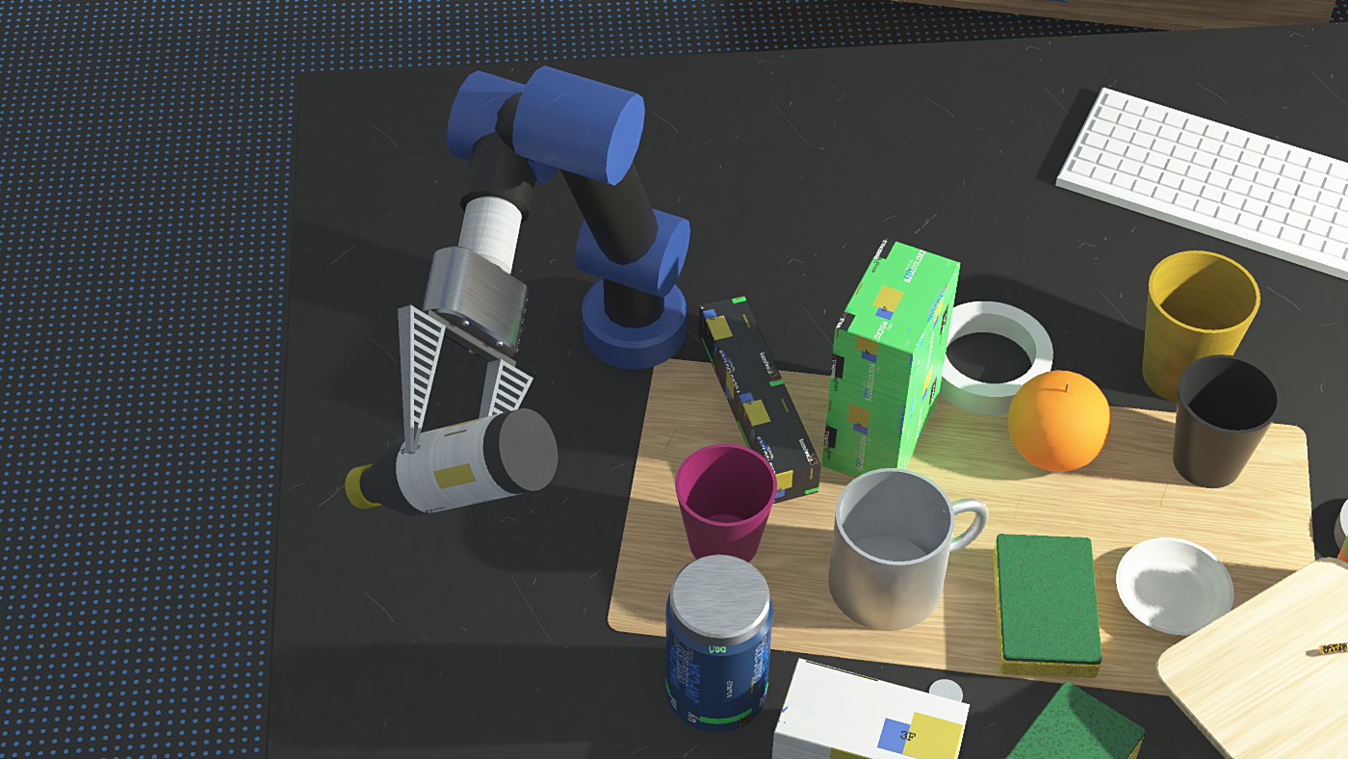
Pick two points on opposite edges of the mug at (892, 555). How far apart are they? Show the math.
Actual size ≈ 12.0 cm
Edges: (862, 624), (927, 477)
Size in pixels = √((927 − 862)² + (624 − 477)²) = 161 px
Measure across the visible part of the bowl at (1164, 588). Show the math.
Actual size ≈ 8.2 cm
Edges: (1129, 610), (1216, 557)
Size in pixels = √((1216 − 1129)² + (610 − 557)²) = 102 px
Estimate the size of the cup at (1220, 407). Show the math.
Actual size ≈ 10.4 cm
Edges: (1179, 473), (1250, 361)
Size in pixels = √((1250 − 1179)² + (473 − 361)²) = 133 px
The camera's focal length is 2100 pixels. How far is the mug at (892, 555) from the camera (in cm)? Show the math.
Distance from the camera = focal length × actual size / size in pixels = 2100 × 12.0 / 161 = 156.5 cm
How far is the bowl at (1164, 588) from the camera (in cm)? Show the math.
Distance from the camera = focal length × actual size / size in pixels = 2100 × 8.2 / 102 = 168.8 cm
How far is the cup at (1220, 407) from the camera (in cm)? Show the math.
Distance from the camera = focal length × actual size / size in pixels = 2100 × 10.4 / 133 = 164.2 cm
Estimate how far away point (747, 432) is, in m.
1.680
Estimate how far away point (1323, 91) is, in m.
1.963
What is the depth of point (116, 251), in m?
2.919
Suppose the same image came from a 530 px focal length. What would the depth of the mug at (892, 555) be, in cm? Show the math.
Distance from the camera = focal length × actual size / size in pixels = 530 × 12.0 / 161 = 39.5 cm
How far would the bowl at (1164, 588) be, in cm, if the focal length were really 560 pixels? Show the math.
Distance from the camera = focal length × actual size / size in pixels = 560 × 8.2 / 102 = 45.0 cm
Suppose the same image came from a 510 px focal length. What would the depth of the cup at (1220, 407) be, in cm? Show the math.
Distance from the camera = focal length × actual size / size in pixels = 510 × 10.4 / 133 = 39.9 cm
